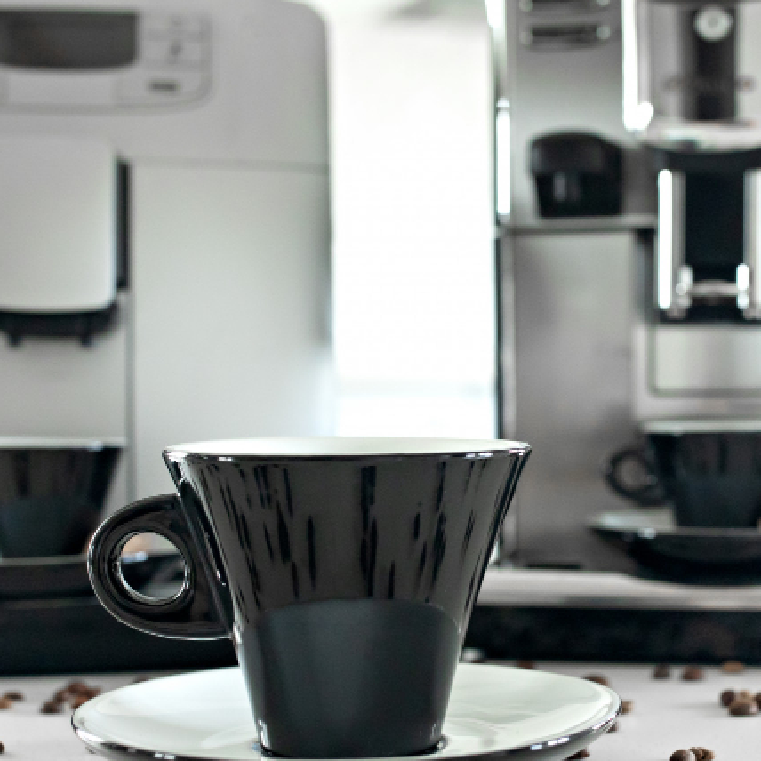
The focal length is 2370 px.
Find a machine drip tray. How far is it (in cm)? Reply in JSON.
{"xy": [738, 619], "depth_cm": 84.0}
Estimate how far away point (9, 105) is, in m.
0.902
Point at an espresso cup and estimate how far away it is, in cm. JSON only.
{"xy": [326, 576], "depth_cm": 64.2}
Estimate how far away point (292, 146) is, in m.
0.923
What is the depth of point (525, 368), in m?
0.933
